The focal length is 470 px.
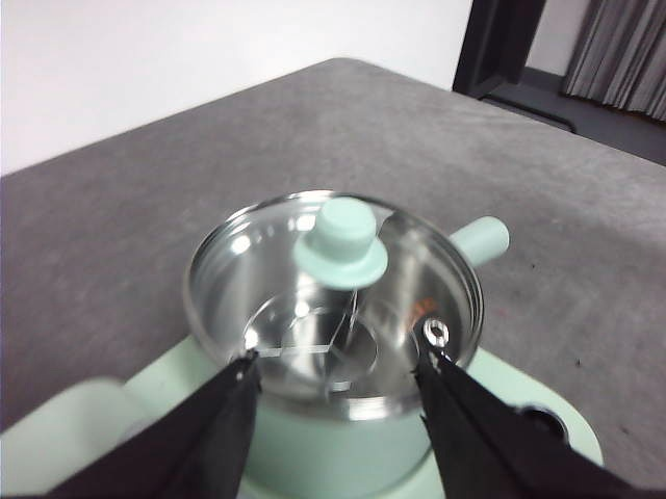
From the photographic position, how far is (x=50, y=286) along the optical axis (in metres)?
0.424

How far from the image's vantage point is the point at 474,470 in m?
0.085

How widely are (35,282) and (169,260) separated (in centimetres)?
11.3

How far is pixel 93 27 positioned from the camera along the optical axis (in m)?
0.551

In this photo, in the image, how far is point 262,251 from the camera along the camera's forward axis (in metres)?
0.294

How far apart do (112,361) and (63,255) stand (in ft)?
0.482

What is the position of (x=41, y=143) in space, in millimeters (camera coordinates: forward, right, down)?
(564, -356, -126)

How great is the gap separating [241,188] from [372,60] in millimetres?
637

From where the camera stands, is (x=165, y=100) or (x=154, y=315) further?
(x=165, y=100)

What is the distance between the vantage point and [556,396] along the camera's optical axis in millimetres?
321

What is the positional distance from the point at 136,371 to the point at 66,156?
0.353m

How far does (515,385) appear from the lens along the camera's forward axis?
0.324m

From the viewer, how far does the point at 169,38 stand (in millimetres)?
640

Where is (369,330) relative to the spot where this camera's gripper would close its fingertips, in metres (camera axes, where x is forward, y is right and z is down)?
(0.201, 0.019, 0.026)

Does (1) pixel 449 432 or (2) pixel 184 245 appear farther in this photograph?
(2) pixel 184 245

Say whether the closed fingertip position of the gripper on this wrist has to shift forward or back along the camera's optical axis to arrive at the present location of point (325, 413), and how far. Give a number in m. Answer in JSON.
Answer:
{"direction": "forward", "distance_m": 0.079}

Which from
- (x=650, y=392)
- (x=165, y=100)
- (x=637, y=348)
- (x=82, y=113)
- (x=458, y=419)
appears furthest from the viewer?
(x=165, y=100)

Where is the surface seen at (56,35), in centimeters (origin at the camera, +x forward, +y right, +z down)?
(52.2, -31.3, -23.7)

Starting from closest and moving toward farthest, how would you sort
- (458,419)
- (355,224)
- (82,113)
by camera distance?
(458,419)
(355,224)
(82,113)

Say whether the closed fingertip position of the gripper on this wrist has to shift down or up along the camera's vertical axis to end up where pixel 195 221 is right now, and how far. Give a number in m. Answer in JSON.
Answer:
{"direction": "up", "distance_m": 0.060}

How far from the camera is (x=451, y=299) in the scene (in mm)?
288

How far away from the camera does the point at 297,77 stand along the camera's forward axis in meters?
0.859

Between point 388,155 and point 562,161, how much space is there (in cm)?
26.3

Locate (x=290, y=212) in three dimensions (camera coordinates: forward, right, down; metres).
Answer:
(0.301, -0.032, -0.024)

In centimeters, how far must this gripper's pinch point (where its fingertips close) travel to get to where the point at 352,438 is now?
10.6

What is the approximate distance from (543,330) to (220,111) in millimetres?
548

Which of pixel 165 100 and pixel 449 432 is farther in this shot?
pixel 165 100
